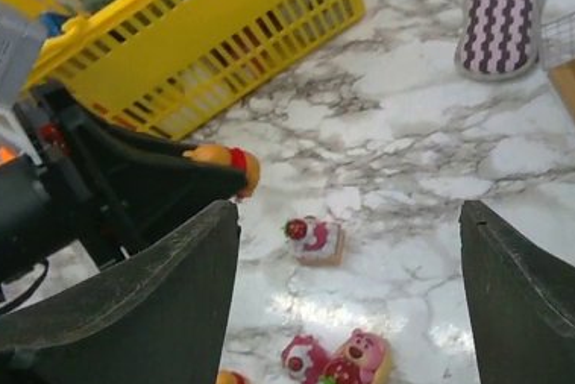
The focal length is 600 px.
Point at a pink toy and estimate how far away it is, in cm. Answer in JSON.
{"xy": [304, 358], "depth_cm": 52.7}
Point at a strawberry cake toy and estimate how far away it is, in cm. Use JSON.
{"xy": [317, 239], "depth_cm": 59.2}
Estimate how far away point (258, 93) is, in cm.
77.6
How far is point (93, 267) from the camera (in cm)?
72.6
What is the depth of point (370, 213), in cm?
64.0
